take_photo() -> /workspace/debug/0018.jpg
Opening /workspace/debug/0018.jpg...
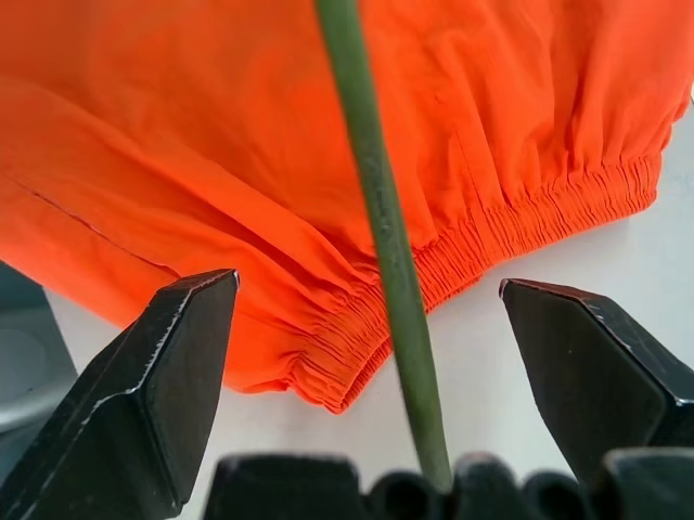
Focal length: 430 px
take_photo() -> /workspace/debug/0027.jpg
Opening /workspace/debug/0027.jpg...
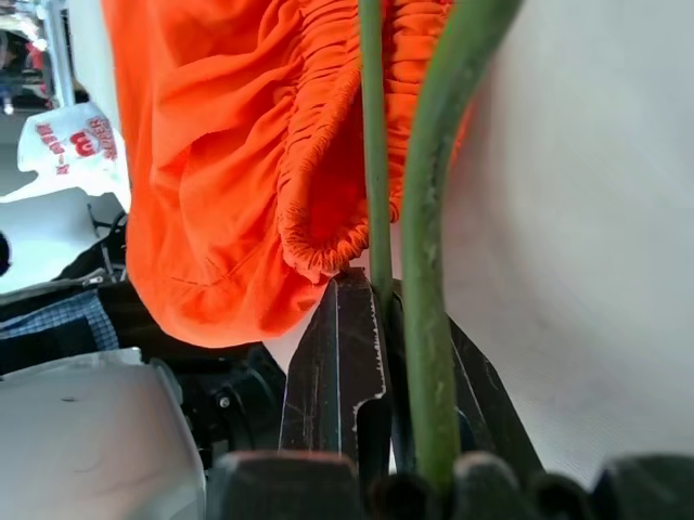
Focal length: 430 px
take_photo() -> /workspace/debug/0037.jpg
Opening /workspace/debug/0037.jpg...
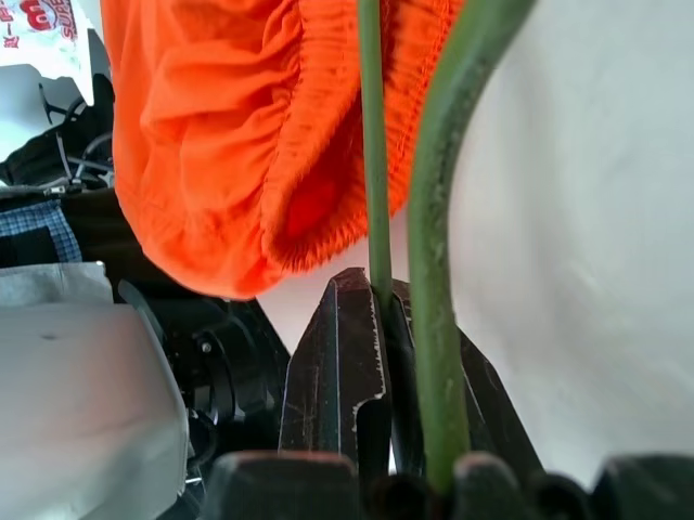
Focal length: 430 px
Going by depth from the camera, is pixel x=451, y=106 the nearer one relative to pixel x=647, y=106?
yes

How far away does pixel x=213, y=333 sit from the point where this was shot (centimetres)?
Close to 35 centimeters.

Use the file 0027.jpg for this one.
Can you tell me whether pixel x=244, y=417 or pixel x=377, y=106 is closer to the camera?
Pixel x=377, y=106 is nearer the lens.

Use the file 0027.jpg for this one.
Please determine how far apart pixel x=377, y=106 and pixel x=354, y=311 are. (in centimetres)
approx 4 centimeters

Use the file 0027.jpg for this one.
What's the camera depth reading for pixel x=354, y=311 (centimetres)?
Approximately 7 centimeters.

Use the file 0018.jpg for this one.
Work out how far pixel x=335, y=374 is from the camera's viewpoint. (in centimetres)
19 centimeters from the camera.

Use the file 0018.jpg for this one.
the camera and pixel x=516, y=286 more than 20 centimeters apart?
no

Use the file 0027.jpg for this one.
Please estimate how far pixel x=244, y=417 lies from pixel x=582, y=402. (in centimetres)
Around 30 centimeters.

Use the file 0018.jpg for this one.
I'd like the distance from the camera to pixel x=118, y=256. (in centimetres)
18 centimeters, roughly.

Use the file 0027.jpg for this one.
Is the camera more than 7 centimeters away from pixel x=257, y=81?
yes

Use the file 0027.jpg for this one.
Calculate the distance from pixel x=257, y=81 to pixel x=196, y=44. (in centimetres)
About 4 centimeters.

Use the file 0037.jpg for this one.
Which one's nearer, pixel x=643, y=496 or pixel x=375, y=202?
Should be pixel x=643, y=496.

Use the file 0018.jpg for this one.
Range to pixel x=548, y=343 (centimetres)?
Around 8 centimeters.

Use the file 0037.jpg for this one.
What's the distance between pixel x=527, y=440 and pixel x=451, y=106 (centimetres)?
Around 5 centimeters, point to point.

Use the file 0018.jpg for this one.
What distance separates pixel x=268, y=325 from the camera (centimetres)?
I'd estimate 19 centimeters.

